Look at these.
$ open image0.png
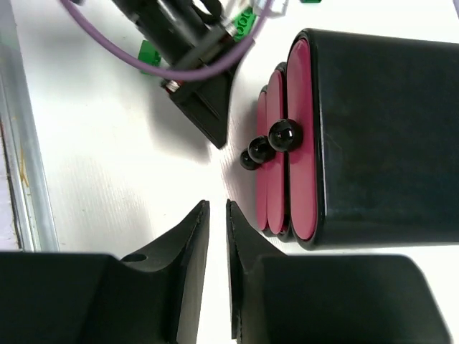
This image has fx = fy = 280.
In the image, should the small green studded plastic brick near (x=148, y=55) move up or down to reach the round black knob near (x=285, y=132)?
down
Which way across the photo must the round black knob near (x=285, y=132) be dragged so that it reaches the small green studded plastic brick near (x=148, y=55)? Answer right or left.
left
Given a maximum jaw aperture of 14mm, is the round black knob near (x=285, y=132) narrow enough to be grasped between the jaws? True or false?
false
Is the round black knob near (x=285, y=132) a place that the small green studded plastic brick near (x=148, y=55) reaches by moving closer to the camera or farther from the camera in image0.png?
closer
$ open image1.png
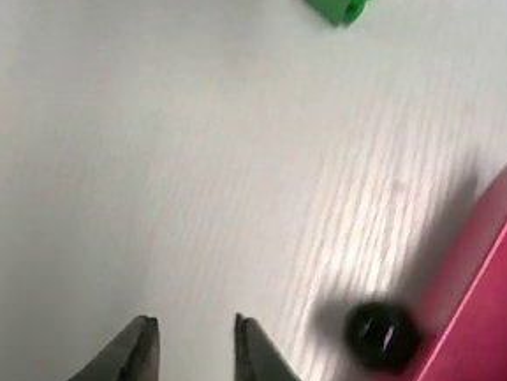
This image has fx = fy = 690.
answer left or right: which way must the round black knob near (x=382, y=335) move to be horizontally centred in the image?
left
